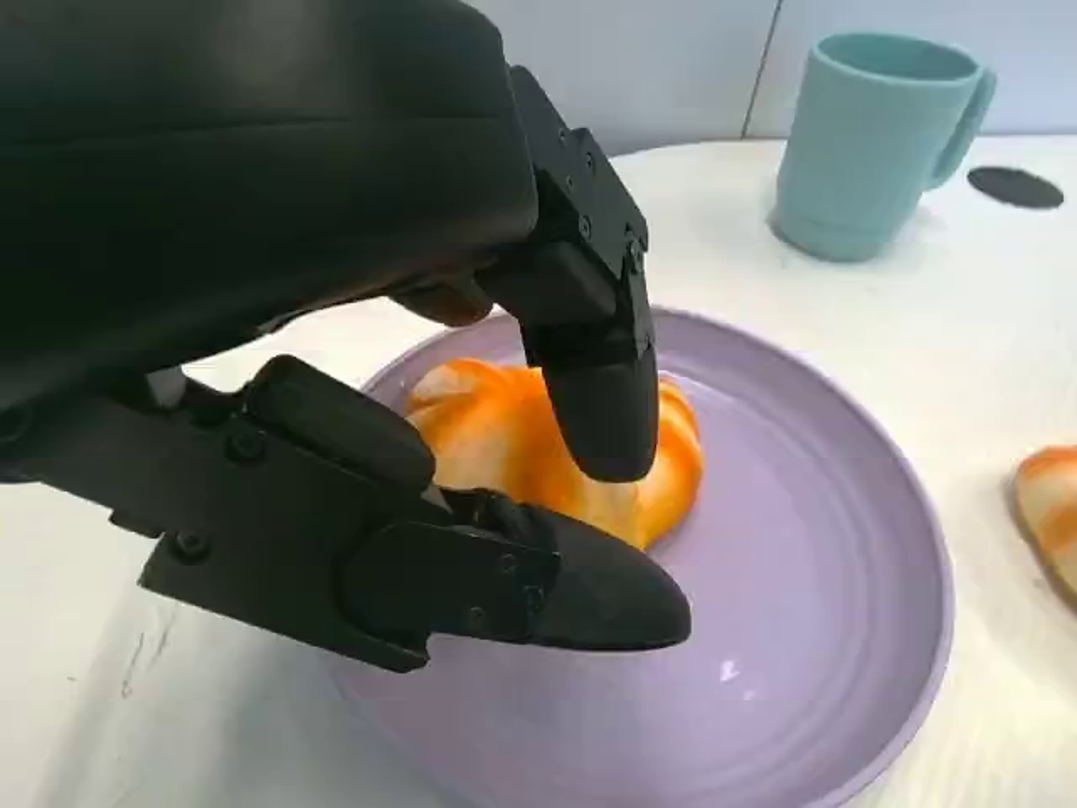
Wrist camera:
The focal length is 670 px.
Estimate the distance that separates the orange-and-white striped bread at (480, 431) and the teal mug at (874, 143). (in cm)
About 24.6 cm.

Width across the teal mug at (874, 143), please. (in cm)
About 9.1 cm.

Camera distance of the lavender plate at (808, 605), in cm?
About 21.7 cm.

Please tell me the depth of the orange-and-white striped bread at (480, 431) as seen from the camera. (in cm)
About 19.9 cm.

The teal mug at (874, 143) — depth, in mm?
About 311 mm.

